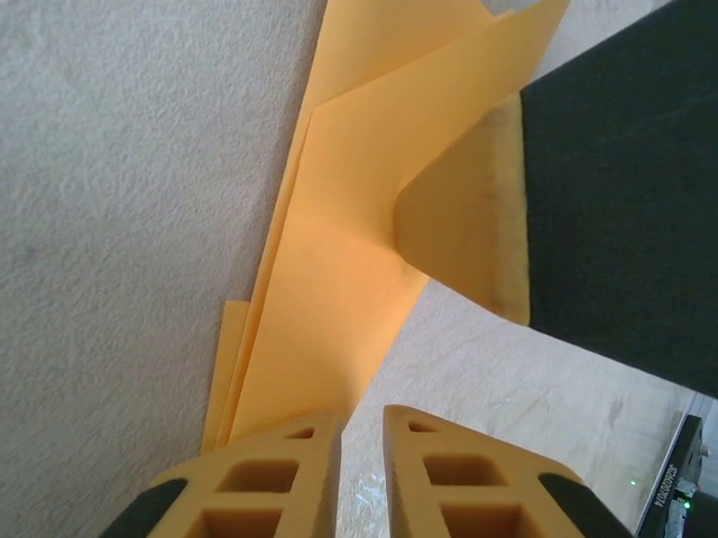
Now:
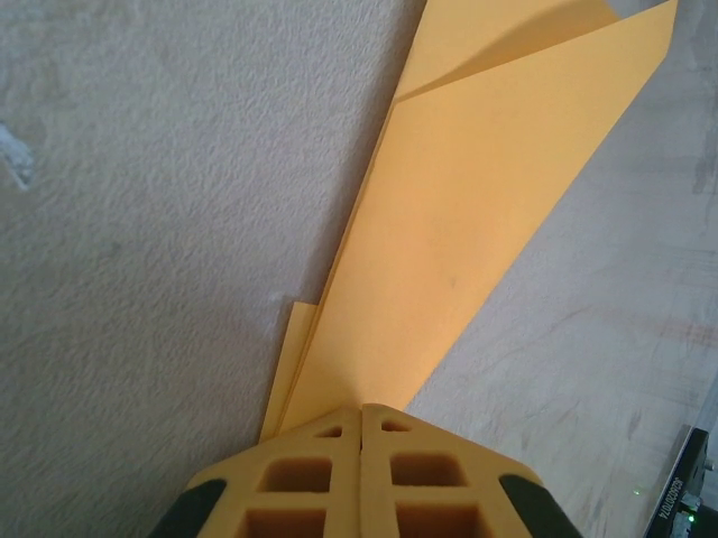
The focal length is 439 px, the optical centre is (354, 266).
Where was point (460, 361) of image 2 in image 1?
[409, 351]
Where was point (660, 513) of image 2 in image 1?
[655, 501]
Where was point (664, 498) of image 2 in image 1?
[659, 485]
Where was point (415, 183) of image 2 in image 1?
[340, 180]
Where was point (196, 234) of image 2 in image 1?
[114, 237]
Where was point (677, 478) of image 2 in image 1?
[671, 465]
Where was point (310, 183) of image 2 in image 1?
[229, 185]
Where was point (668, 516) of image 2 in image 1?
[663, 503]
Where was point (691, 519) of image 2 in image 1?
[687, 506]
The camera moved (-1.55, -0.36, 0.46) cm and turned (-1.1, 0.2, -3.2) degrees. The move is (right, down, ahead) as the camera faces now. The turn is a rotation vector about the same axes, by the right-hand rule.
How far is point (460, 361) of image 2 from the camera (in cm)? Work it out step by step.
Same point in image 1: (409, 351)
Lens distortion: small
Without the rotation = (409, 351) rotated by (1.1, -0.2, 3.2) degrees = (403, 345)
Shift in x = 403 - 460 = -57 px
Pixels from centre = 403 - 354 = 49 px
Depth = (focal length × move right - pixels from centre × move ahead) / shift = (439 × (-1.55) - 49 × 0.46) / (-57) = (-680.45 - 22.54) / (-57) = -702.99 / (-57) = 12.3 cm
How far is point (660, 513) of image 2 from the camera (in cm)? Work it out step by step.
Same point in image 1: (655, 501)
Lens distortion: small
Without the rotation = (655, 501) rotated by (1.1, -0.2, 3.2) degrees = (636, 506)
Shift in x = 636 - 660 = -24 px
Pixels from centre = 636 - 354 = 282 px
Depth = (focal length × move right - pixels from centre × move ahead) / shift = (439 × (-1.55) - 282 × 0.46) / (-24) = (-680.45 - 129.72) / (-24) = -810.17 / (-24) = 33.8 cm
